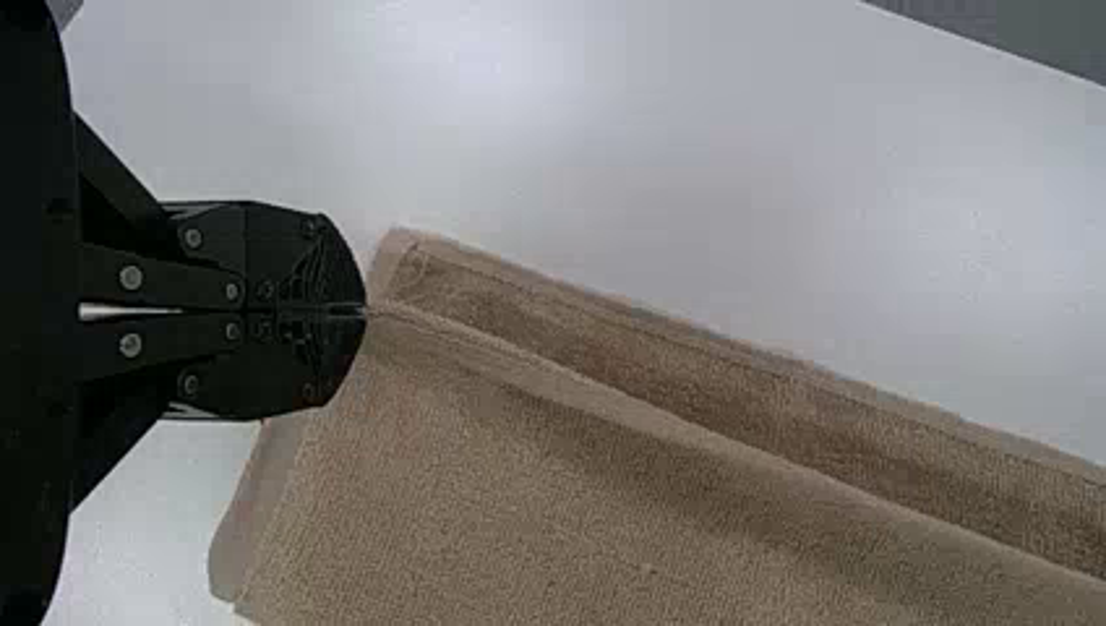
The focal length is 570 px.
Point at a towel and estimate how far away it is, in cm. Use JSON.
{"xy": [569, 462], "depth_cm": 24.5}
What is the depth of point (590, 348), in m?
0.261
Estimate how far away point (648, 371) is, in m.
0.258
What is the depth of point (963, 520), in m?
0.242
